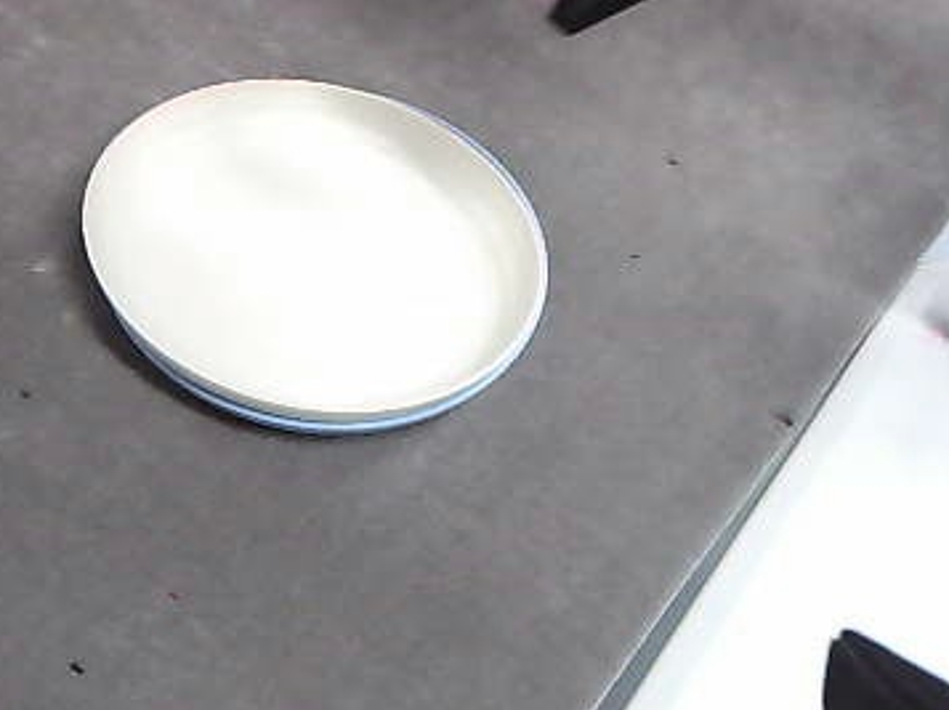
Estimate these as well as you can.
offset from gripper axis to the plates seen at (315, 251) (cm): left 3.3, down 6.5
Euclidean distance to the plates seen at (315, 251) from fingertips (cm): 43.5
